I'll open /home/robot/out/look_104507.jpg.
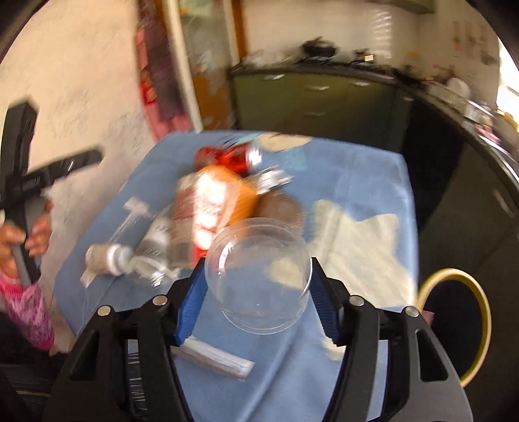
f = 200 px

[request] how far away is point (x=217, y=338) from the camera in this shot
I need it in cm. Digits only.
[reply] 18.4
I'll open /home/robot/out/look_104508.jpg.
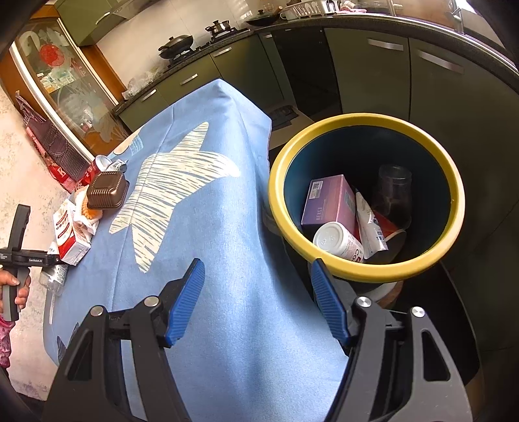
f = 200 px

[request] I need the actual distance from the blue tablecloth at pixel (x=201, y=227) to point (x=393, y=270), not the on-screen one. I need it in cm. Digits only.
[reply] 16.2
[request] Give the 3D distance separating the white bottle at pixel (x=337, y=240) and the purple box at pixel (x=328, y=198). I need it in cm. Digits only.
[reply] 7.0
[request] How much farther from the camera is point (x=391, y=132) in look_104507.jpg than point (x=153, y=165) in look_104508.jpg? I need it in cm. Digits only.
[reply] 94.3
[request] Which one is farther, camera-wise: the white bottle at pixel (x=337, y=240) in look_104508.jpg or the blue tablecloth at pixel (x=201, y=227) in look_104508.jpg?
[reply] white bottle
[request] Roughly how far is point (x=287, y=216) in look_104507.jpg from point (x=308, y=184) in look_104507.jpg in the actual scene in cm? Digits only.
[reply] 12.2
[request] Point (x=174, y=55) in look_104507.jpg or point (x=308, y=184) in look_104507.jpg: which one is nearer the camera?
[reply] point (x=308, y=184) in look_104507.jpg
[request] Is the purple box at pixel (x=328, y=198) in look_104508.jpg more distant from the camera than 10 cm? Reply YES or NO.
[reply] YES
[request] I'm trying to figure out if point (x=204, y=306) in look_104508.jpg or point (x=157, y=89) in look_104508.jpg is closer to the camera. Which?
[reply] point (x=204, y=306) in look_104508.jpg
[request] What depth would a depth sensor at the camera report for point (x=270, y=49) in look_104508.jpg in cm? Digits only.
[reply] 107.4
